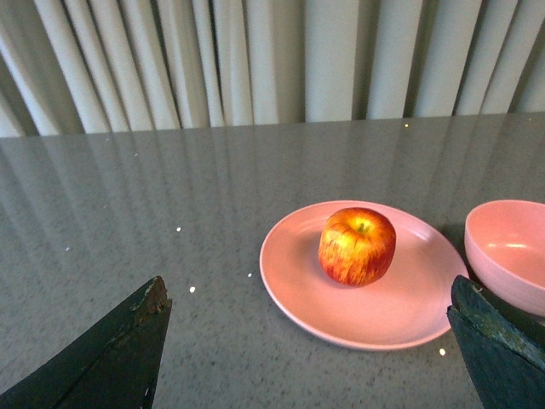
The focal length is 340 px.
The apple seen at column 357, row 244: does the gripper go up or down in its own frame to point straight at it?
down

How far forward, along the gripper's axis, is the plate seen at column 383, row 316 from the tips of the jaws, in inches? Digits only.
5.3

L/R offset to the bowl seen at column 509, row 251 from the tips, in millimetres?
right by 244

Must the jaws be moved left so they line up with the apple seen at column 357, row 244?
No.

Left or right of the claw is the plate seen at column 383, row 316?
right

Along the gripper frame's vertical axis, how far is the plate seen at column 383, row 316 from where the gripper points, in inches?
down by 6.4

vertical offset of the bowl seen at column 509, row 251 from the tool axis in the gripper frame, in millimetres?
down by 149

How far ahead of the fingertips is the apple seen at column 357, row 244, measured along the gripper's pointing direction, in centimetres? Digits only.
15.8

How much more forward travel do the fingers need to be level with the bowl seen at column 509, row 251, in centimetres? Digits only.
21.0

